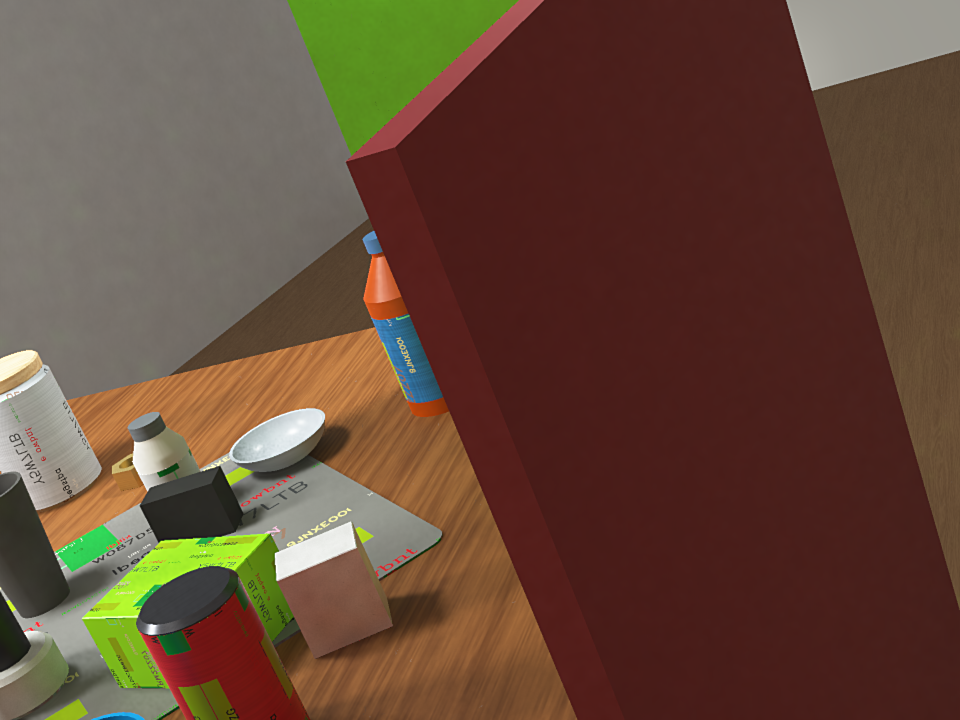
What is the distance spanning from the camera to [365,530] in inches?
44.01

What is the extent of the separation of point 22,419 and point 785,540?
808 mm

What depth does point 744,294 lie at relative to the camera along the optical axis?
0.92 metres

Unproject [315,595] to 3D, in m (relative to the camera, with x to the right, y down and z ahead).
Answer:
(-0.111, 0.159, 0.956)

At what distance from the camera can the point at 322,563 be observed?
94.9 cm

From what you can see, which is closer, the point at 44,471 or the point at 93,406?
the point at 44,471

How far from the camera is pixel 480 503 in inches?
43.02

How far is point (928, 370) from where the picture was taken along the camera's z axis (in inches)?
118.90

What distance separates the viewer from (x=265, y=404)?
147.3 cm

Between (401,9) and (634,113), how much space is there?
22.1cm

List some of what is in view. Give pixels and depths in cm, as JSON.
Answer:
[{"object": "bowl", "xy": [279, 440], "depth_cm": 134.0}]

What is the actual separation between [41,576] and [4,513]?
0.218ft

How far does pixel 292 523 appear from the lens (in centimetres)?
117.9

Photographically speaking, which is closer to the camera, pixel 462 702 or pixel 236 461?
pixel 462 702

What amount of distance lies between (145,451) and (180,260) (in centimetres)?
393.2

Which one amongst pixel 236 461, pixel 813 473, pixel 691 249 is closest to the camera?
pixel 691 249

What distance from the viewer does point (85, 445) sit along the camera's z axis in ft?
4.71

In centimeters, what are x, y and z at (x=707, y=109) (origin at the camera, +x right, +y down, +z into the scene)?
(14.8, -16.3, 92.5)
